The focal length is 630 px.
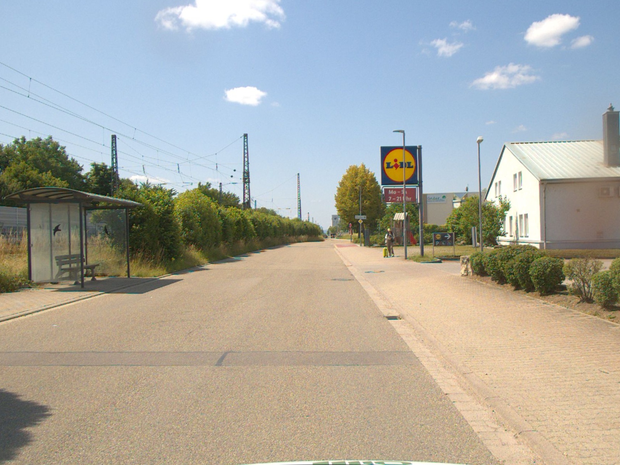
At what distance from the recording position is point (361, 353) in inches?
337

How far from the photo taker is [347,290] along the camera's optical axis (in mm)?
17983

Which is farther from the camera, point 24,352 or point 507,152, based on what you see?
point 507,152

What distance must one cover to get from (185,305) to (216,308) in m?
0.95

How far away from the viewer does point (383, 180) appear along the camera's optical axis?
33.0 meters

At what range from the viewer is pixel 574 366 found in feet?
23.2

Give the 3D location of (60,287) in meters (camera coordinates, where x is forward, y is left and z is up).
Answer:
(18.62, 7.33, -1.54)

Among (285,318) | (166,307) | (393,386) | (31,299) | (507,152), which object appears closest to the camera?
(393,386)

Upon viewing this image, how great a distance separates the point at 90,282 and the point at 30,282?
11.6 ft

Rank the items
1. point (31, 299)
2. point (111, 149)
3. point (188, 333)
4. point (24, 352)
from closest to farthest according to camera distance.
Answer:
point (24, 352) < point (188, 333) < point (31, 299) < point (111, 149)

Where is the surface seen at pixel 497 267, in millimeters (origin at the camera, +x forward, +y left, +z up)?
(16148, -4873, -871)

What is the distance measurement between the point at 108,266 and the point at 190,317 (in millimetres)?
11243

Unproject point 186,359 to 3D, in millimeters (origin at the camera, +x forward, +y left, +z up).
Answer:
(8020, 1568, -1541)

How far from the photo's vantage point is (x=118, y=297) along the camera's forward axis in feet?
53.1

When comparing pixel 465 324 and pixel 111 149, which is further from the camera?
pixel 111 149

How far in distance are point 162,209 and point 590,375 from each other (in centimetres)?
2197

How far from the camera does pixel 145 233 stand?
23731mm

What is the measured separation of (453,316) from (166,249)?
1694 centimetres

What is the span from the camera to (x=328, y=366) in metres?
7.60

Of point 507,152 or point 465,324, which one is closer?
point 465,324

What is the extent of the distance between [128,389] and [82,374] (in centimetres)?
109

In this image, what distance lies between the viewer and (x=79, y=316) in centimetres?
1255

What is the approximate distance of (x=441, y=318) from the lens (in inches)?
451
